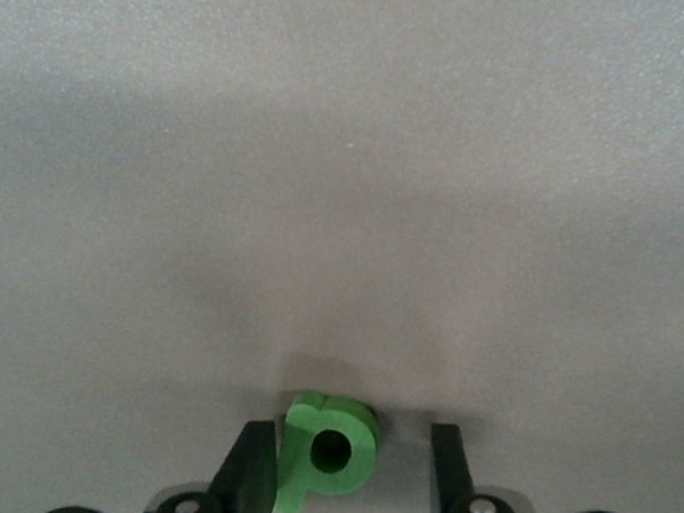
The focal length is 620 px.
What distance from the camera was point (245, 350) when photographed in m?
0.161

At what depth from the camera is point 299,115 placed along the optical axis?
146mm

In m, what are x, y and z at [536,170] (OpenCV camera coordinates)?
(0.046, -0.020, 0.144)

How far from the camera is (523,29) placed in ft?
0.450

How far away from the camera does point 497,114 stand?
5.58 inches

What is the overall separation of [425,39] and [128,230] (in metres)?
0.085

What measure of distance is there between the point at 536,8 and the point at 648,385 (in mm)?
97

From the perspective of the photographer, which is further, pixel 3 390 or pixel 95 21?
pixel 3 390

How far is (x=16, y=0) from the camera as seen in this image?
147 mm

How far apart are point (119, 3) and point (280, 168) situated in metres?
0.052

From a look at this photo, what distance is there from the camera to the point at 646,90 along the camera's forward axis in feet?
0.450

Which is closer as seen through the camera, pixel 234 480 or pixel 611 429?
pixel 234 480

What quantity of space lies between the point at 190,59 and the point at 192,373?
0.256 feet

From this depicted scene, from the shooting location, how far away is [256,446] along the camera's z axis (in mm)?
148

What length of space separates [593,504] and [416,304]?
0.241 ft

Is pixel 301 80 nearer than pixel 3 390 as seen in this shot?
Yes

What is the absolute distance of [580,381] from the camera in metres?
0.154

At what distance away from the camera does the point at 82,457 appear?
0.173m

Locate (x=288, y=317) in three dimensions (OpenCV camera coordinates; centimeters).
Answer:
(-1.3, 1.5, 15.8)

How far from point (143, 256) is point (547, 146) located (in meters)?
0.102

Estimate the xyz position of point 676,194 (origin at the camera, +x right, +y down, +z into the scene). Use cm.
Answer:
(8.0, -1.5, 14.1)
